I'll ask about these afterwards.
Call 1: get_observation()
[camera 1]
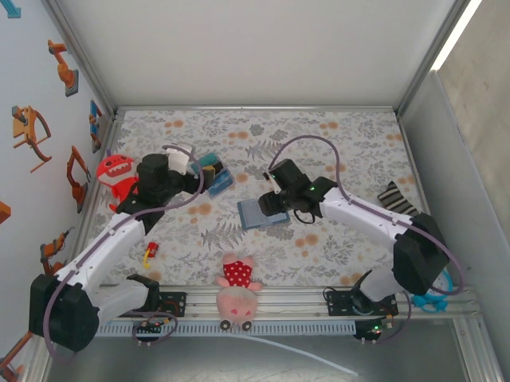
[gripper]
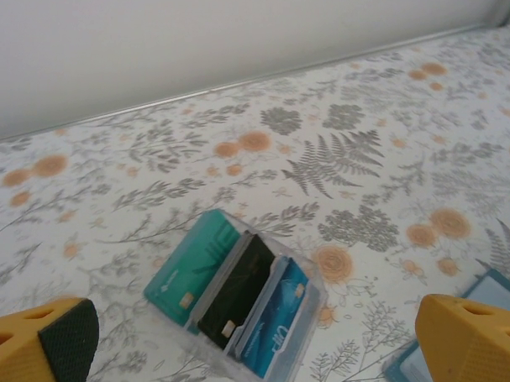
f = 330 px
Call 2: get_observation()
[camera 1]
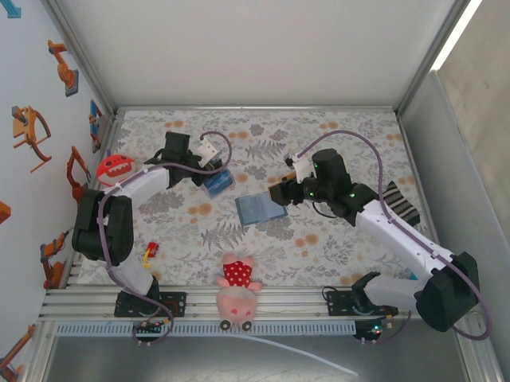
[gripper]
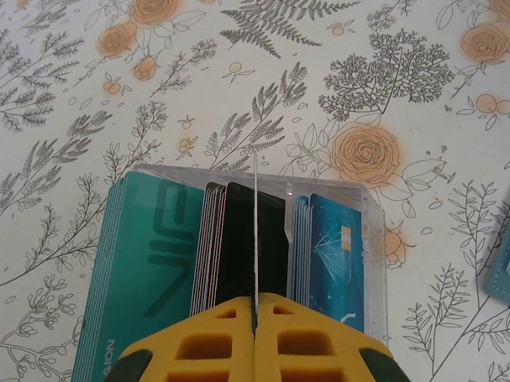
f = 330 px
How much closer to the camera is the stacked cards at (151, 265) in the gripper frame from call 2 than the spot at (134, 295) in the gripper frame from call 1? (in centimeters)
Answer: 17.7 cm
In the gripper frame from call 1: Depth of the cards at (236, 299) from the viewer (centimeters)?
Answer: 25.9 cm
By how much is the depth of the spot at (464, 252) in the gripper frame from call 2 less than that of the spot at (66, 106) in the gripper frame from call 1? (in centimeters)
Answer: 32.7 cm
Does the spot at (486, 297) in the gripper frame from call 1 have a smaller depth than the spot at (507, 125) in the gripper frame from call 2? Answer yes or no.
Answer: no
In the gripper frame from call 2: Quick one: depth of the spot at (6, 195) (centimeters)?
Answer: 21.9 cm
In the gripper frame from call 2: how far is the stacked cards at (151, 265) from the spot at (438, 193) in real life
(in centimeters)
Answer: 15.6 cm
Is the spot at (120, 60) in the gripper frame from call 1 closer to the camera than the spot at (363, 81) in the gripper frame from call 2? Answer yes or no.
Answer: no
